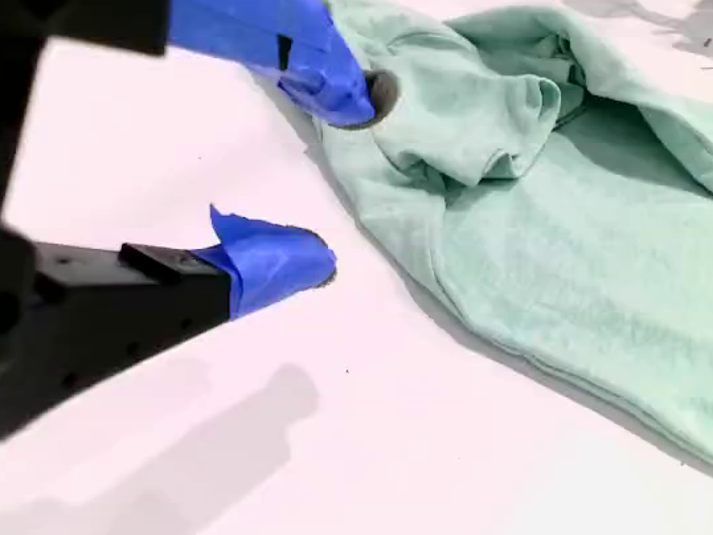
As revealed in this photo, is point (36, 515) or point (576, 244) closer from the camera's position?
point (36, 515)

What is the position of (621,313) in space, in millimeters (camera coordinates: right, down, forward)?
(118, 20, 229)

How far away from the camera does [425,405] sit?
207mm

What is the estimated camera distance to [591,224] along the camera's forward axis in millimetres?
263

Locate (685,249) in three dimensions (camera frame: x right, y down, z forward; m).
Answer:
(0.163, -0.009, 0.252)

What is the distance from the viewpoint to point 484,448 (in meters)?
0.19

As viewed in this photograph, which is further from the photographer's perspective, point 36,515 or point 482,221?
point 482,221

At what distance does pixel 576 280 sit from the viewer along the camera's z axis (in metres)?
0.24

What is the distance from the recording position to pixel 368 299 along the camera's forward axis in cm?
24.3

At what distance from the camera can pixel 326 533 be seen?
17.6 cm

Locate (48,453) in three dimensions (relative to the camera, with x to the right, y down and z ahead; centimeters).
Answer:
(-11.7, 7.1, 19.7)

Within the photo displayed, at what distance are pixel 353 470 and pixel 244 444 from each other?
43 mm

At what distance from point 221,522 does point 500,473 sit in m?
0.10

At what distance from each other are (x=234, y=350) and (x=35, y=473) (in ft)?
0.28

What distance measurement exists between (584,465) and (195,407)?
5.96 inches

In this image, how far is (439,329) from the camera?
23.0cm

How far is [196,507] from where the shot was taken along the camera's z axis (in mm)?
183

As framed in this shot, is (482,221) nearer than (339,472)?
No

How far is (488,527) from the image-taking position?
6.92 inches

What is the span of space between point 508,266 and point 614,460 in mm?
95
